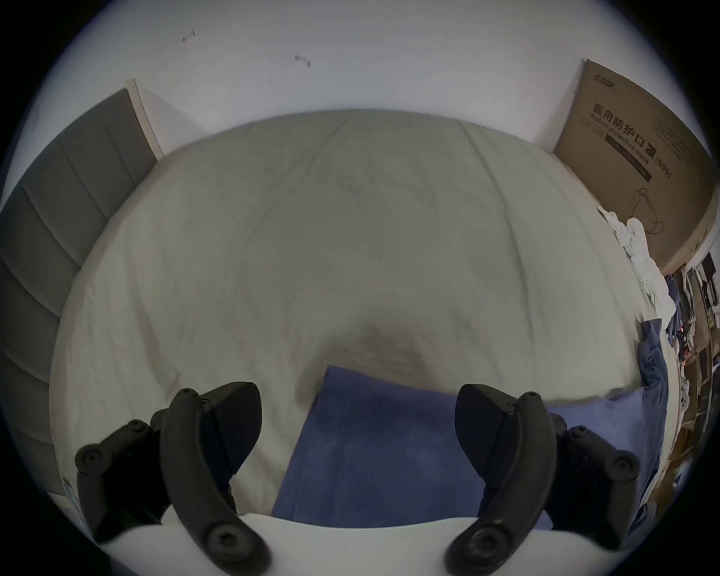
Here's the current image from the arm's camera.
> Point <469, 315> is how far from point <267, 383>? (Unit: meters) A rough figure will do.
roughly 0.15 meters
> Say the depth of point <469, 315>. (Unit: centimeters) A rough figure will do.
roughly 15 centimeters
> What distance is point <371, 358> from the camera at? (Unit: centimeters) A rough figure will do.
roughly 13 centimeters
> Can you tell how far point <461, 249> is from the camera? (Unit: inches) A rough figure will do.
roughly 7 inches
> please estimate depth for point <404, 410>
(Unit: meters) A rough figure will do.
roughly 0.11 meters
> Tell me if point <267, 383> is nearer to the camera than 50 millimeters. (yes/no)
no
